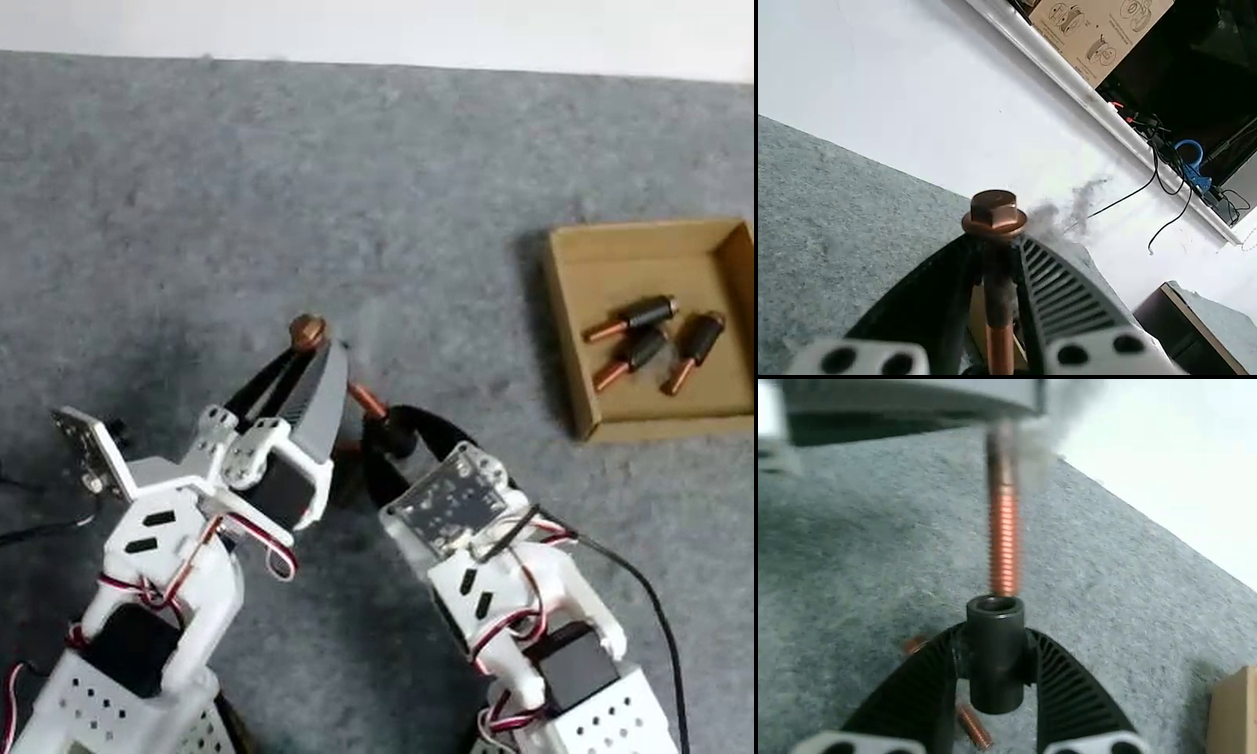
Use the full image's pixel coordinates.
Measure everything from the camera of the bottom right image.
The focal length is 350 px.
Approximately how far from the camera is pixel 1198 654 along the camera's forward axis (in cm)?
30.0

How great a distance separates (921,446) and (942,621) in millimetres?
222

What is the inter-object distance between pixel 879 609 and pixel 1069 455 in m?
0.34

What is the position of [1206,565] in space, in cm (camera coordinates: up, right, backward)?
(0.2, 22.2, -41.1)

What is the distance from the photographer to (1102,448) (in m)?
0.44

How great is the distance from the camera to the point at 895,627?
0.22m

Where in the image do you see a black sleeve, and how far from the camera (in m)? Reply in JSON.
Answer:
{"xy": [996, 654], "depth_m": 0.108}

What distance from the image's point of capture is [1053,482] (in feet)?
1.39

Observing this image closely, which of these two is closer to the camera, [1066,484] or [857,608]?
[857,608]

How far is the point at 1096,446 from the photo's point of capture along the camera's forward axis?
446mm

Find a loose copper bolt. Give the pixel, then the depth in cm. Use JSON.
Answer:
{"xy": [974, 727], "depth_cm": 18.9}

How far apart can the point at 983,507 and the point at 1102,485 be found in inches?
7.73

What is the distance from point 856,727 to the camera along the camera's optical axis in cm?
7.5

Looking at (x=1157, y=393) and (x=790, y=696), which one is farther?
(x=1157, y=393)

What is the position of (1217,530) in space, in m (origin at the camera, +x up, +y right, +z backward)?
(0.042, 0.232, -0.408)

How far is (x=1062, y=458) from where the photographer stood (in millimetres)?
475

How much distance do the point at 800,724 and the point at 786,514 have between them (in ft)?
0.49

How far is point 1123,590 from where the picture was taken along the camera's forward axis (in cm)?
32.4

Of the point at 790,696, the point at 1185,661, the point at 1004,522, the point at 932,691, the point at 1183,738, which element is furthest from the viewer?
the point at 1185,661
